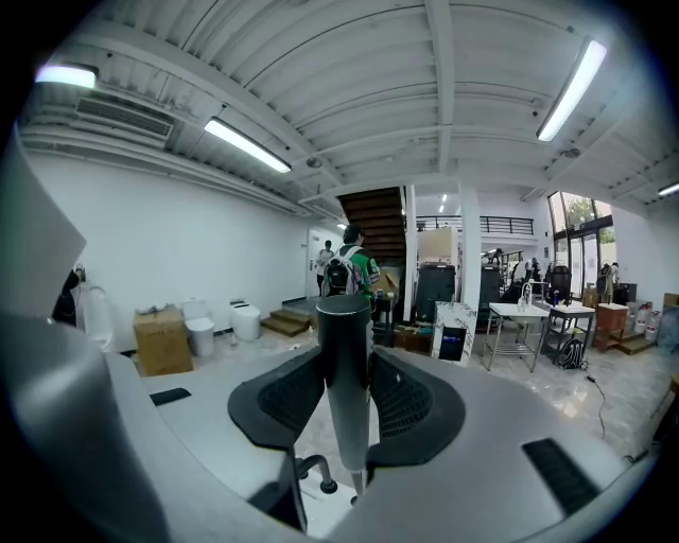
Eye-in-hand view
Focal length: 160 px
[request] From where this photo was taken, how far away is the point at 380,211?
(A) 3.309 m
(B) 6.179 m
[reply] A
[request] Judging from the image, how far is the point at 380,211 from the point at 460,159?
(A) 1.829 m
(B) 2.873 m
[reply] A
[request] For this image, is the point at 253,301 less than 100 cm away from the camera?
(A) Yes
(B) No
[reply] B
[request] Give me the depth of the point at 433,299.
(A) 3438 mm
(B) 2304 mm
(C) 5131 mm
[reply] B
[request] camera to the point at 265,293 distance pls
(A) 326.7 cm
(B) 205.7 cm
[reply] A
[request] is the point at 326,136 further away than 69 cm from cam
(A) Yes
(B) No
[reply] A
